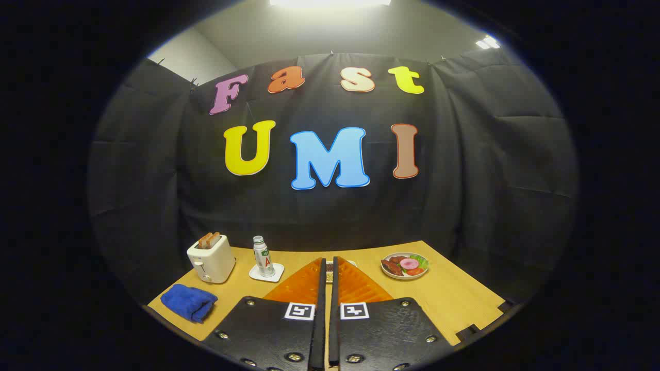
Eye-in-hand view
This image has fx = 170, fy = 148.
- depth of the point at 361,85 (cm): 77.3
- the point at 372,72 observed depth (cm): 76.8
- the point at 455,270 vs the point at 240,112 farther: point at 240,112
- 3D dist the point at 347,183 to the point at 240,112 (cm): 76.6
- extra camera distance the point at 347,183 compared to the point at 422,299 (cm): 42.1
